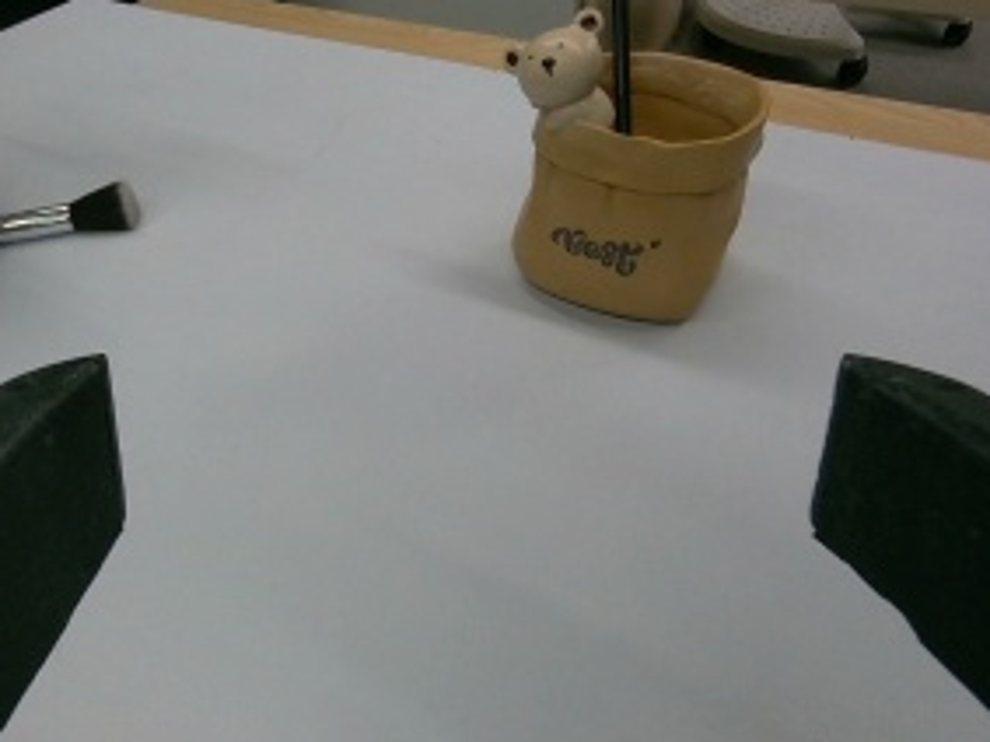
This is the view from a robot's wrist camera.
the tan cup at <631, 204> depth (from camera)	25 cm
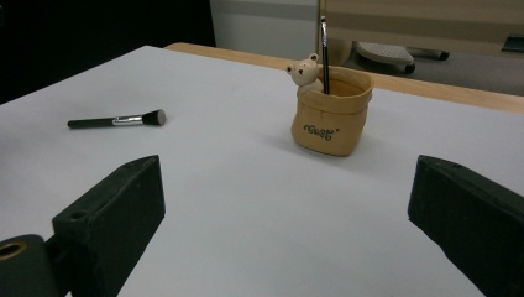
the thin brush at <153, 119> depth (from camera)	38 cm
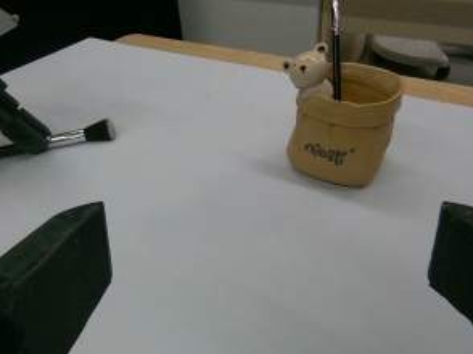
the thin brush at <98, 132> depth (from camera)	36 cm
